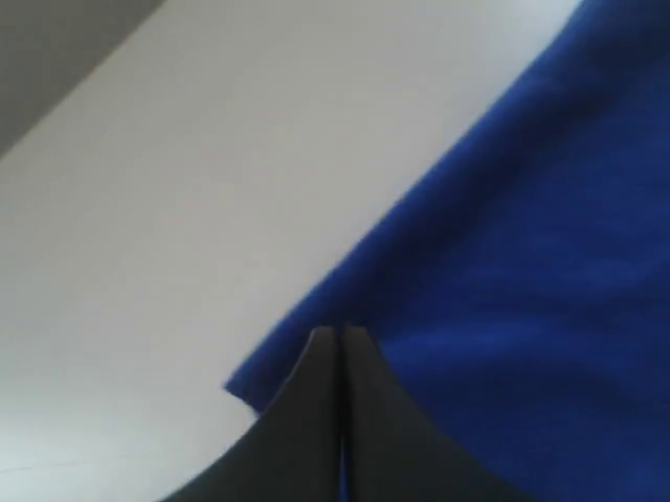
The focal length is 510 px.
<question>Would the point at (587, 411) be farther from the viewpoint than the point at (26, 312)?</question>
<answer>No</answer>
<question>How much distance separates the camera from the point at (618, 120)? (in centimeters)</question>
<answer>It's roughly 21.1 cm from the lens.</answer>
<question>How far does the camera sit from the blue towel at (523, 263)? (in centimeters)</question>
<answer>It's about 20.5 cm away.</answer>
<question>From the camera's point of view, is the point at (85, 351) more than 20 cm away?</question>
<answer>Yes</answer>
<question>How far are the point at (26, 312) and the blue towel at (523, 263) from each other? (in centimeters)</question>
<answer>About 28.1 cm apart.</answer>
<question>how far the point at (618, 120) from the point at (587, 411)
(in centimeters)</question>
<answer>They're about 11.5 cm apart.</answer>
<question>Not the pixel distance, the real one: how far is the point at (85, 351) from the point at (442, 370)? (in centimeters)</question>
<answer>Straight line: 19.5 cm.</answer>
